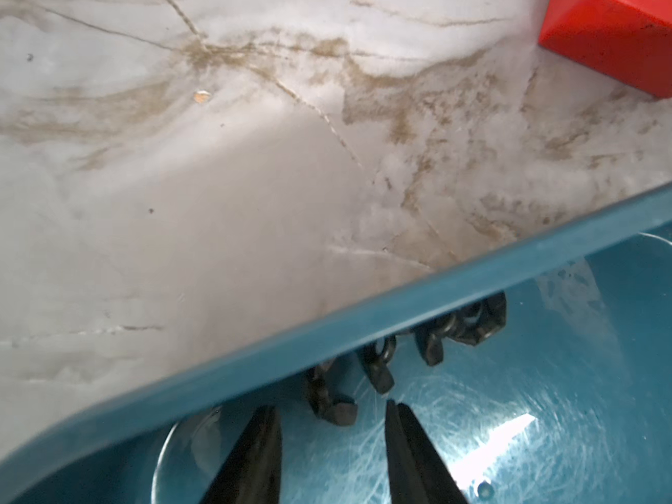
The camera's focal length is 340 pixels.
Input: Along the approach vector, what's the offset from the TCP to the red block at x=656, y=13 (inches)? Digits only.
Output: 2.2
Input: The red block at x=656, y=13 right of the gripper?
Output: yes
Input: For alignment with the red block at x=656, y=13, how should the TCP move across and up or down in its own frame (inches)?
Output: right 3.8, up 3.7
